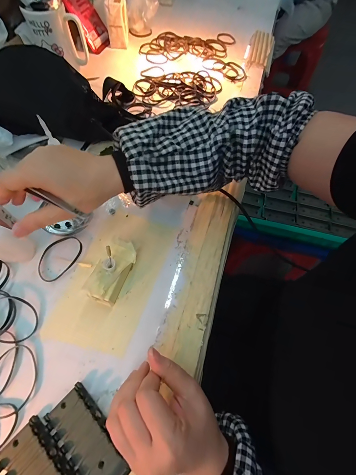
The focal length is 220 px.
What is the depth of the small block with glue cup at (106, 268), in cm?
29.3
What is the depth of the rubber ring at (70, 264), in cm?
31.6
